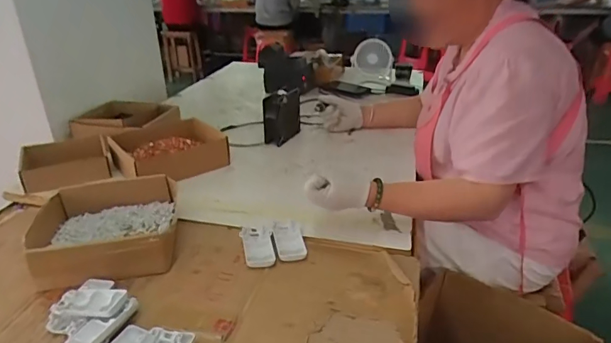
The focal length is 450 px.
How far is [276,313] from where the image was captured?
0.589m

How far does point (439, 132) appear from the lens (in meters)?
0.874

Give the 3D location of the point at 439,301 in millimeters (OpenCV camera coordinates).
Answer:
(253, 246, 847)

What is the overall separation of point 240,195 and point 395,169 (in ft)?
1.575

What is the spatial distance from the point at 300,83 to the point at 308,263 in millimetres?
826

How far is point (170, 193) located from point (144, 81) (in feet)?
2.200

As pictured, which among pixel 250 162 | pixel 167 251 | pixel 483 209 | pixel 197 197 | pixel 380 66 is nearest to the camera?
pixel 167 251

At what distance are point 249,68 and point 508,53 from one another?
966 millimetres

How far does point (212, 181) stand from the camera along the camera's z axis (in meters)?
0.893

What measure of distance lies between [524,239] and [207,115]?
885 millimetres

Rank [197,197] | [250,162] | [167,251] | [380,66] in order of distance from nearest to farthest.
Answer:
1. [167,251]
2. [197,197]
3. [250,162]
4. [380,66]

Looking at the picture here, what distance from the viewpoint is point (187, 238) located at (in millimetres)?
737

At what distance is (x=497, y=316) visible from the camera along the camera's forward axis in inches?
31.88

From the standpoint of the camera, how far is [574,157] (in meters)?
0.787

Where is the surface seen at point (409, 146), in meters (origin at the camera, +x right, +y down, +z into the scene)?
(0.260, -0.064, 1.120)

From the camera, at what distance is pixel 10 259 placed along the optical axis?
717mm

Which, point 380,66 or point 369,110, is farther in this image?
point 380,66

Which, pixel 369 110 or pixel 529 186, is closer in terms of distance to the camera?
pixel 529 186

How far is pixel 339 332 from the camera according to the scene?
57.3 centimetres

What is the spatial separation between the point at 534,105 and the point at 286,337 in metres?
0.530

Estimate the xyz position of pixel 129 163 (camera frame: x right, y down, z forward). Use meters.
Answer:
(-0.345, -0.015, 0.878)

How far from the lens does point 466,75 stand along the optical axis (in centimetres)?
78.8
